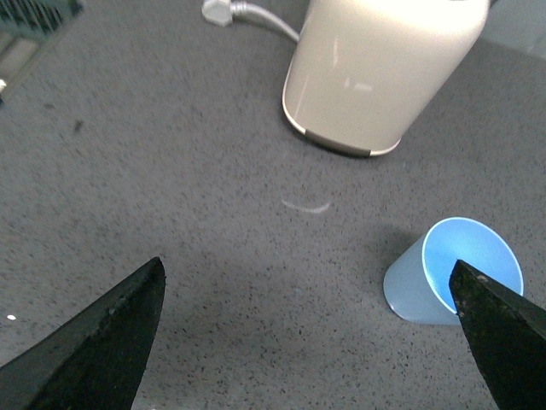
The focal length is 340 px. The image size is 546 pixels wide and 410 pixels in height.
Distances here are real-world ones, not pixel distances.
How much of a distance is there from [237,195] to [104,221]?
0.12 metres

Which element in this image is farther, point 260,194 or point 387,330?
point 260,194

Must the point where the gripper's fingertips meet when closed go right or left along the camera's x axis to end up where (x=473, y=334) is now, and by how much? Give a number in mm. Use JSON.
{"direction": "right", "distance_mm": 43}

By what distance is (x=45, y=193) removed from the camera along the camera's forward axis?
29.5 centimetres

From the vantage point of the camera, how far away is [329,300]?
301 millimetres

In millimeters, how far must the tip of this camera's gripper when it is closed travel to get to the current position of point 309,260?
214

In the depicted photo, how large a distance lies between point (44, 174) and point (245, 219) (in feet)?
0.60

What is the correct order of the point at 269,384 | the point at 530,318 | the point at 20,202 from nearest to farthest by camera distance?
1. the point at 530,318
2. the point at 269,384
3. the point at 20,202

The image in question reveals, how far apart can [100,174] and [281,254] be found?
0.18 m

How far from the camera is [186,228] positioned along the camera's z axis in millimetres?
304

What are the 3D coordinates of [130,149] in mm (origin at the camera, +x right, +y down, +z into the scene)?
(-137, -58, 328)

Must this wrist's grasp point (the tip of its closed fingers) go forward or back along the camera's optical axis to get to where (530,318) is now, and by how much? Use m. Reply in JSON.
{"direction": "back", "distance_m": 0.028}

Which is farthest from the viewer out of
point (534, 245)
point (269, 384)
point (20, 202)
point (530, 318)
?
point (534, 245)

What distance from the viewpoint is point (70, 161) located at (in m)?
0.31

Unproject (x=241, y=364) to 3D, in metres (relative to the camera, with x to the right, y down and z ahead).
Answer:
(-0.024, 0.120, 0.265)

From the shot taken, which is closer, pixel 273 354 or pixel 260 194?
pixel 273 354

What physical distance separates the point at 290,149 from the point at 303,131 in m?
0.03

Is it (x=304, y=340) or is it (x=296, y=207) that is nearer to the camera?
(x=304, y=340)

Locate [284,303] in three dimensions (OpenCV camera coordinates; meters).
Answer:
(0.010, 0.080, 0.292)

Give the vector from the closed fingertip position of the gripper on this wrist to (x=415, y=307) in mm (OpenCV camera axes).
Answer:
(101, 57, 161)

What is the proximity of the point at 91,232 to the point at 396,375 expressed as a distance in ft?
0.93

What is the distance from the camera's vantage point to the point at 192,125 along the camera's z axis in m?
0.35

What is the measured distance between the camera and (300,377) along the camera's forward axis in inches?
10.60

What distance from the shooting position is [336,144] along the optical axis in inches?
13.68

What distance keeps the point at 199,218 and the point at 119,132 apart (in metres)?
0.12

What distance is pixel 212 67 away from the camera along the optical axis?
39.4cm

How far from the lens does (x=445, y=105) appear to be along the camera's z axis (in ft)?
1.45
